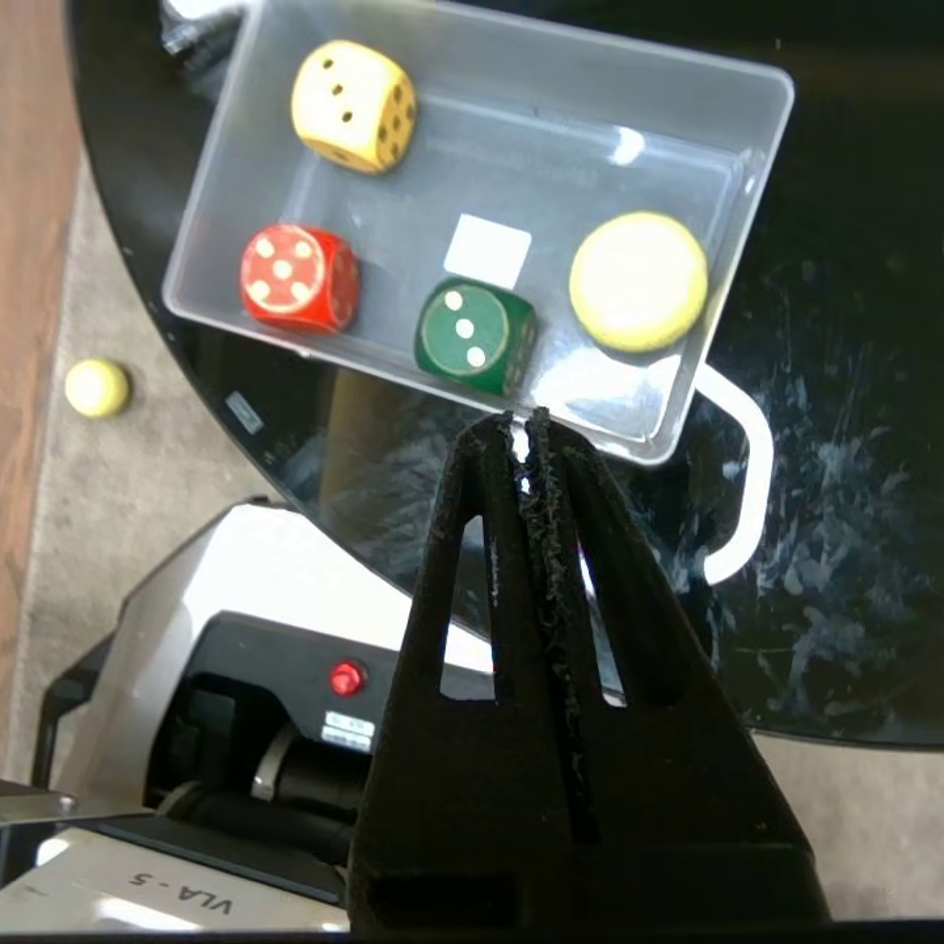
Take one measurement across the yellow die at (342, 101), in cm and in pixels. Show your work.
True span ≈ 6.7 cm
Opposite edges: (293, 82), (414, 130)
Span in the image = √((414 − 293)² + (130 − 82)²) = 130 px
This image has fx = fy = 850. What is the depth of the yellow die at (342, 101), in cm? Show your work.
Distance from the camera = focal length × true span / span in the image = 850 × 6.7 / 130 = 43.8 cm
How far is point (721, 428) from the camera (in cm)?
43.2
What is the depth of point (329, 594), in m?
0.665
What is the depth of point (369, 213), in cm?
47.4
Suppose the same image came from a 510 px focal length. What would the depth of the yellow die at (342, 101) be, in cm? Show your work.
Distance from the camera = focal length × true span / span in the image = 510 × 6.7 / 130 = 26.3 cm
